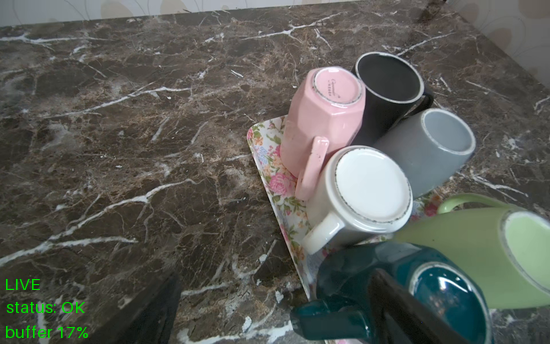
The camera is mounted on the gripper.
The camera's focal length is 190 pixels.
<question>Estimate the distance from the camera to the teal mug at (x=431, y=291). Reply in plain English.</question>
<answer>I'd say 0.112 meters.</answer>
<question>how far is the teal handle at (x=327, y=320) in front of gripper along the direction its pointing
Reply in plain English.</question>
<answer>Roughly 0.017 meters.</answer>
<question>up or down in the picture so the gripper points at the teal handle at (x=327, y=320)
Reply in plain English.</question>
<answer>Direction: down.</answer>
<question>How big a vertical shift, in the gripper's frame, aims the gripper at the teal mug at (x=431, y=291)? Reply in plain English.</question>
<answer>You need 0.021 meters down.</answer>
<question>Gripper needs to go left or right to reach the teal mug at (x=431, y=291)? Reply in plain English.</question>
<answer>Going by the photo, right.</answer>
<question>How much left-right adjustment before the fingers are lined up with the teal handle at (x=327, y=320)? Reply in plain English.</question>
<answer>Just about 0.040 meters to the right.</answer>
